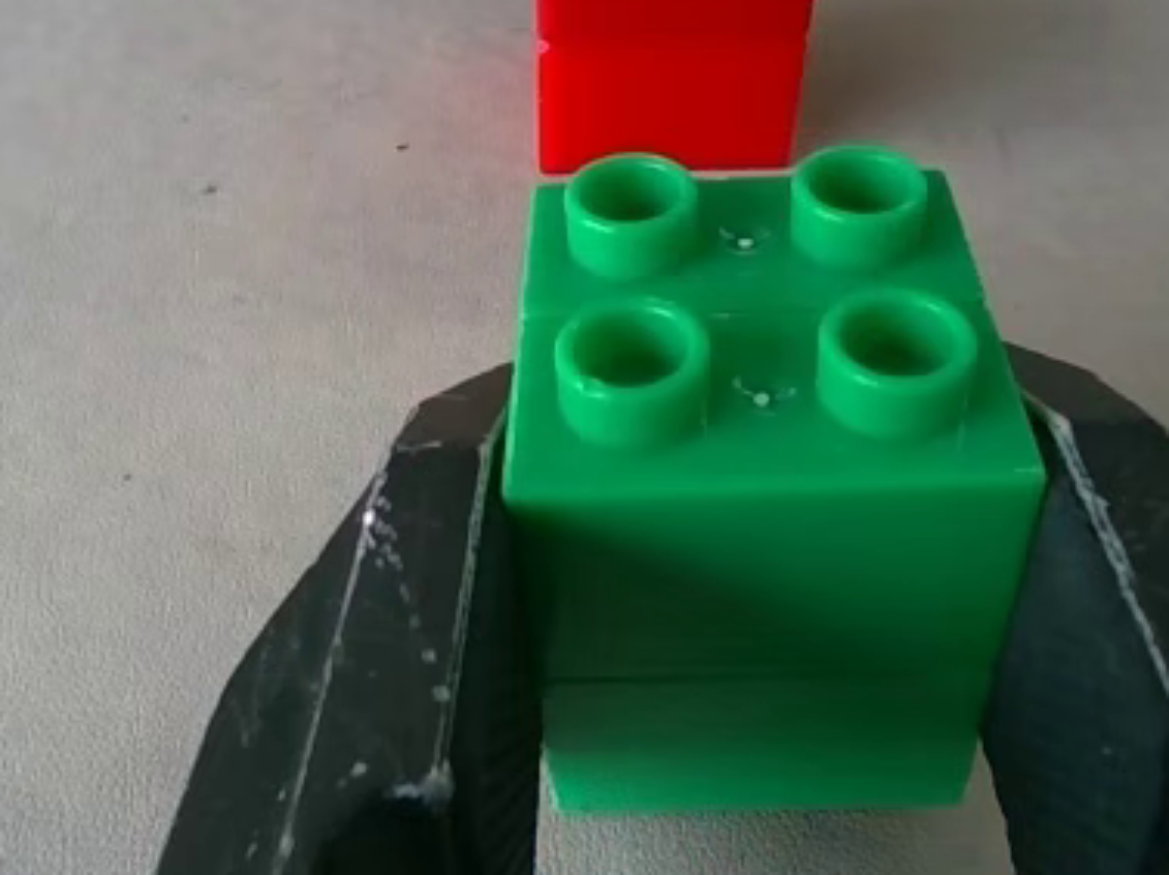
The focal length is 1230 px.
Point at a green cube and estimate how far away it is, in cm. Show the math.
Position in the image: (776, 466)
Endpoints: (506, 483), (1039, 474)
Size in pixels = sqrt((1039 - 506)**2 + (483 - 474)**2) = 533 px
Physical size ~ 3.1 cm
Distance from the camera = focal length * physical size / size in pixels = 1230 * 3.1 / 533 = 7.2 cm
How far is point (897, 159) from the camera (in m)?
0.09
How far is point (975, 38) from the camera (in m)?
0.18
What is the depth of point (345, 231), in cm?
14.5
